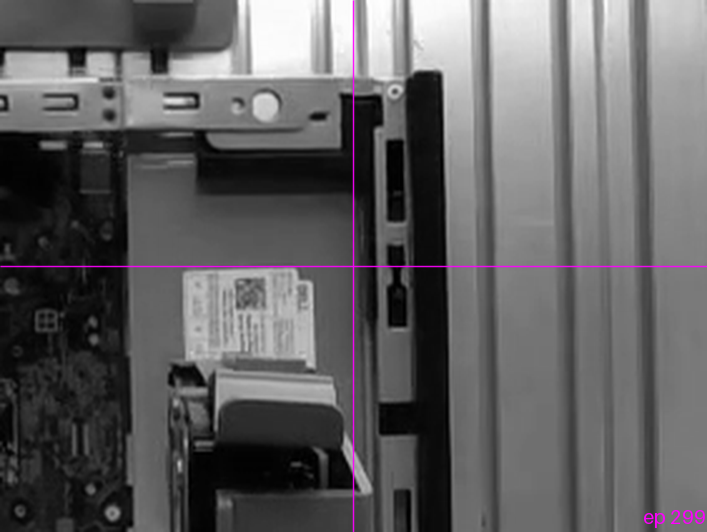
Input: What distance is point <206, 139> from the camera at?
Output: 31 cm
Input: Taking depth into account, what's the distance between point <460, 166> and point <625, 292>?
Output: 10 cm
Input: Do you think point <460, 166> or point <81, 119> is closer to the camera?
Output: point <81, 119>
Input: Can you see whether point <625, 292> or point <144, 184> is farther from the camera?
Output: point <625, 292>
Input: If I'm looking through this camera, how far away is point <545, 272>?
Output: 51 cm
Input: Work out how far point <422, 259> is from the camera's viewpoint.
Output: 32 cm
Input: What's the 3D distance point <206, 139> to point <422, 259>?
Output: 8 cm
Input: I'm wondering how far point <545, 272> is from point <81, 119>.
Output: 28 cm
